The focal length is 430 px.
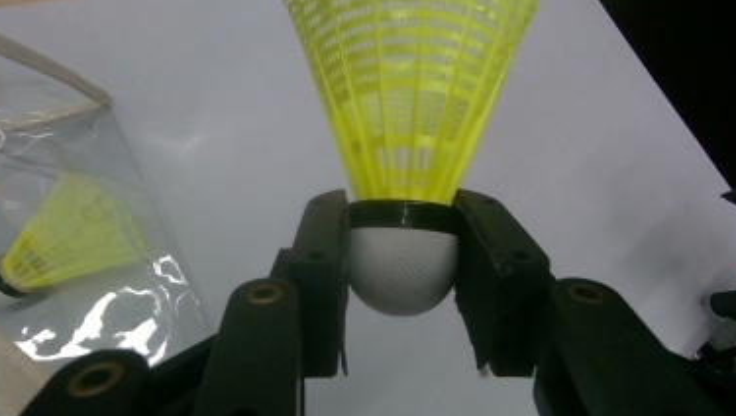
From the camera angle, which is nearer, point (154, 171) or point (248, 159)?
point (154, 171)

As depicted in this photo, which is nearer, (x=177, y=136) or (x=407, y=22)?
(x=407, y=22)

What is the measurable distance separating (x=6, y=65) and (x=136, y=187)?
118 millimetres

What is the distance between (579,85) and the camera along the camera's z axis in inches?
18.29

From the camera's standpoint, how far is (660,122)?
490mm

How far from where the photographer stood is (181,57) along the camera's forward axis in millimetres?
320

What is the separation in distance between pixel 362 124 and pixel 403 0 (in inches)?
1.01

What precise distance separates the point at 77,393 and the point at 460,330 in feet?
1.024

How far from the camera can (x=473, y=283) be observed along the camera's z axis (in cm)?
8.6

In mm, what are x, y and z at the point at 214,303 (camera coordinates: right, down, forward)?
(-102, 63, 281)

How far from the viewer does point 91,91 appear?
27.0cm

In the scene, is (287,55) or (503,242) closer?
(503,242)

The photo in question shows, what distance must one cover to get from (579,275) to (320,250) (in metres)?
0.376

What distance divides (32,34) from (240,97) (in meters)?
0.145

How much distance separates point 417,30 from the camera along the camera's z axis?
8.3 cm

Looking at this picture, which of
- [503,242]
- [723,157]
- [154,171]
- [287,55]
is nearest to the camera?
[503,242]

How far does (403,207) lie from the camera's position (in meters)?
0.091

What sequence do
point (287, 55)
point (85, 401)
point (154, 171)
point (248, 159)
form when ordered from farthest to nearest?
point (287, 55)
point (248, 159)
point (154, 171)
point (85, 401)

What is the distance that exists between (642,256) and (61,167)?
499mm

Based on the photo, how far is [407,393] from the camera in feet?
1.010

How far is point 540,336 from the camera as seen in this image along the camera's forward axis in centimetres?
7.5

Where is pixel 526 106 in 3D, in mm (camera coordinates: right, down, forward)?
(160, -102, 429)

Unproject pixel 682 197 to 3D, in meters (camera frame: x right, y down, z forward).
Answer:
(0.341, -0.012, 0.466)
